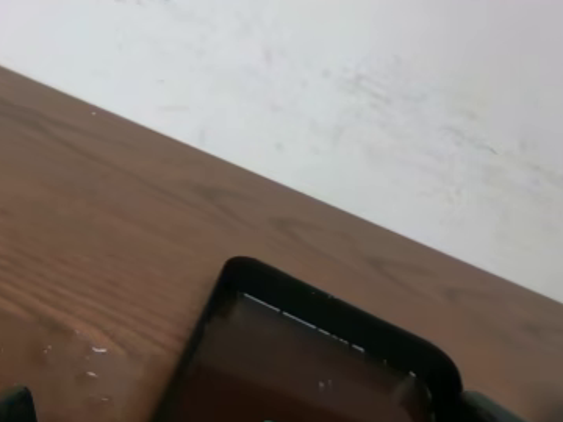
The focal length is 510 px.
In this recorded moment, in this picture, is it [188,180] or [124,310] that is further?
[188,180]

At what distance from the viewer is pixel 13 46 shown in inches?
21.05

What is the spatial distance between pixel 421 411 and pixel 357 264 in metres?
0.18

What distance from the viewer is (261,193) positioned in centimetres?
56.7

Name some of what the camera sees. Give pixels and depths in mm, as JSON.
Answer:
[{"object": "wall", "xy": [396, 96], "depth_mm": 558}]

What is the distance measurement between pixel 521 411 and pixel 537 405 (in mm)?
29

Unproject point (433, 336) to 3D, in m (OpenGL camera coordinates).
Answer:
(0.138, -0.115, -0.469)

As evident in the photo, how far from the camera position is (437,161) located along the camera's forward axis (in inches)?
23.29

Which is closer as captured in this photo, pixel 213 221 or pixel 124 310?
pixel 124 310

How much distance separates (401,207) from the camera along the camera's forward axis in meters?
0.62

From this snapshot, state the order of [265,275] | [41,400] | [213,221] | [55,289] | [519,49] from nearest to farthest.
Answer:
[41,400], [55,289], [265,275], [213,221], [519,49]

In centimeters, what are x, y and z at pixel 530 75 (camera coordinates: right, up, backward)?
(25.5, 13.8, -54.8)

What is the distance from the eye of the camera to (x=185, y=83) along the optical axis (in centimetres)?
55.2

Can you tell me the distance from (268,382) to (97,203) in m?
0.21

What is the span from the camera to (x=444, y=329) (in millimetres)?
491

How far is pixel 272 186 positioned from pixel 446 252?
236 millimetres

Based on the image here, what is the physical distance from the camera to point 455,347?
1.541ft

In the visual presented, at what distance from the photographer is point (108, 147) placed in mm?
506
